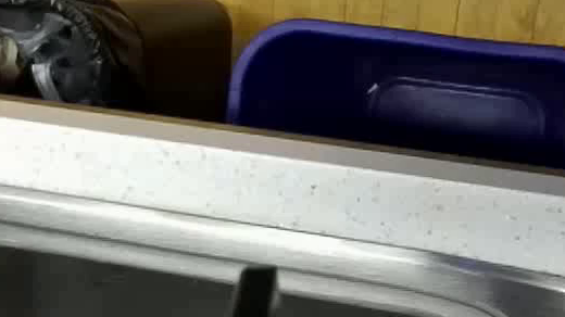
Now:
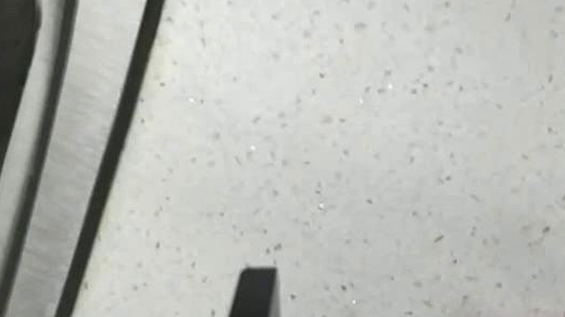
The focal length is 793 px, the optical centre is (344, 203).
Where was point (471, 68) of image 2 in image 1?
out of view
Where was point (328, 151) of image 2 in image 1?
out of view
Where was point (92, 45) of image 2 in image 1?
out of view
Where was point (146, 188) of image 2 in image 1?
out of view
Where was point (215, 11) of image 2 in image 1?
out of view
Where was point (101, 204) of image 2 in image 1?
out of view
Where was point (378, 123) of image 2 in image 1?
out of view
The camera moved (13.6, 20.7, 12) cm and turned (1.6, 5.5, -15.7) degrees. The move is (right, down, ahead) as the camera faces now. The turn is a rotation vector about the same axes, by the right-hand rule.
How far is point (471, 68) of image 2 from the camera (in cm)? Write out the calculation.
Same point in image 1: out of view, so can't triangulate
Depth ≈ 28.7 cm
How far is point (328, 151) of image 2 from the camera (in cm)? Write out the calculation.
Same point in image 1: out of view, so can't triangulate
Depth ≈ 30.5 cm
